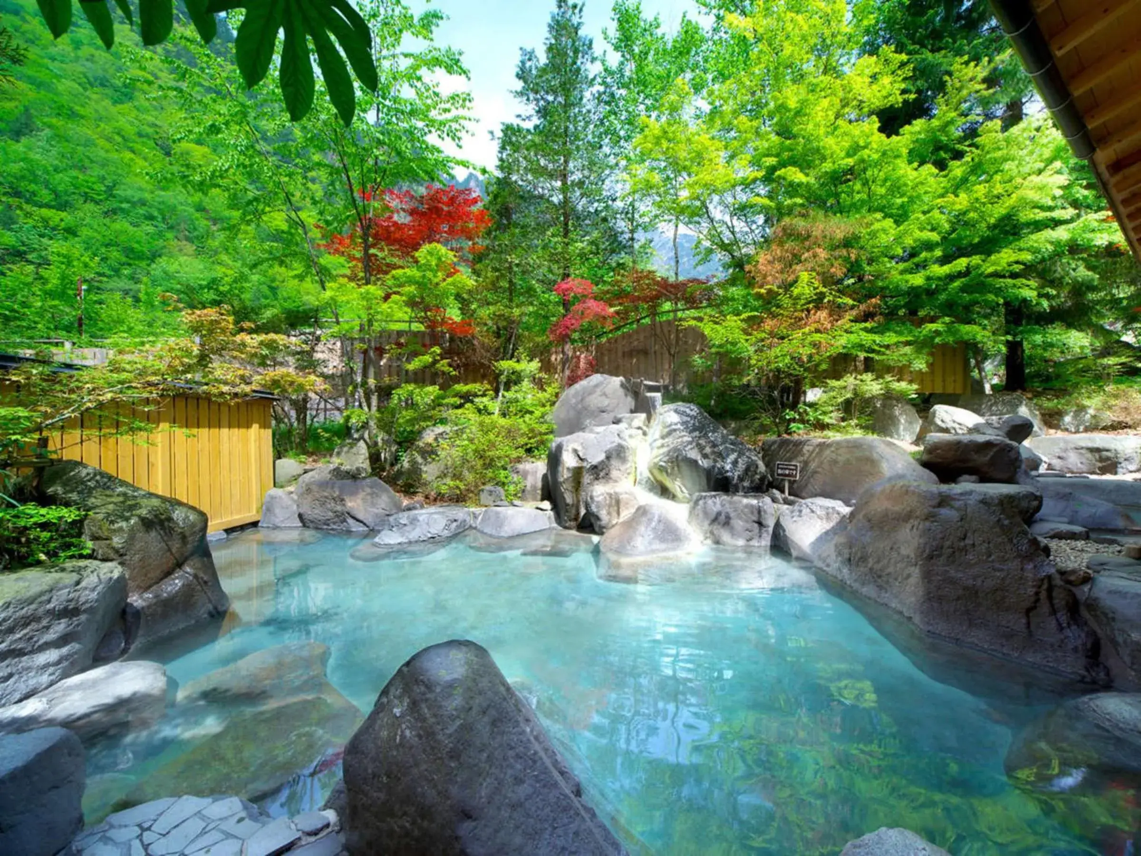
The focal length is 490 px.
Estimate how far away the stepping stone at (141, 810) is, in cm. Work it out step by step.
Edges: (104, 821), (177, 797)
Physical size ≈ 33.5 cm
Size in pixels = √((177 − 104)² + (821 − 797)²) = 77 px
Distance from the camera = focal length × physical size / size in pixels = 490 × 33.5 / 77 = 213.2 cm
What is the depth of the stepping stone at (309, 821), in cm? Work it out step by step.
Edges: (292, 820), (330, 821)
Physical size ≈ 16.1 cm
Size in pixels = √((330 − 292)² + (821 − 820)²) = 38 px
Distance from the camera = focal length × physical size / size in pixels = 490 × 16.1 / 38 = 207.6 cm
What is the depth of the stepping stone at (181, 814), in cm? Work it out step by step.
Edges: (151, 831), (203, 798)
Physical size ≈ 26.8 cm
Size in pixels = √((203 − 151)² + (831 − 798)²) = 62 px
Distance from the camera = focal length × physical size / size in pixels = 490 × 26.8 / 62 = 211.8 cm
